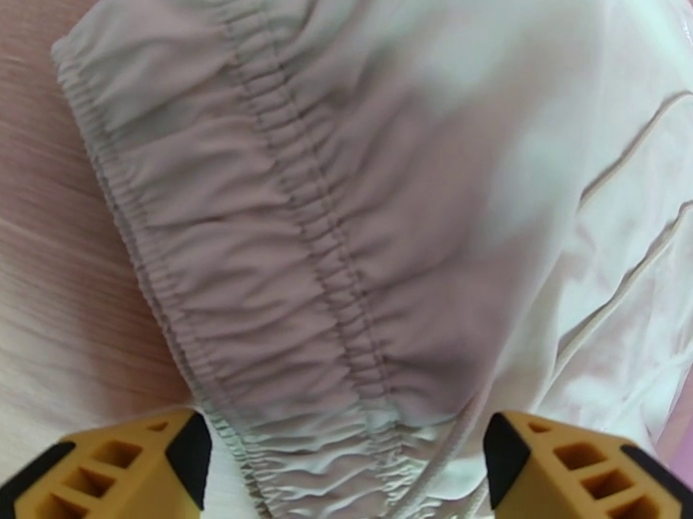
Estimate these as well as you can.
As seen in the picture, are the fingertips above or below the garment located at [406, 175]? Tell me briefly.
In the picture, the fingertips are below the garment located at [406, 175].
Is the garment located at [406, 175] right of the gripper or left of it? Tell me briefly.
Right, as far as I can tell.
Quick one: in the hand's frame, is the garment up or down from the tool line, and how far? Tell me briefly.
Just 5.3 cm up.
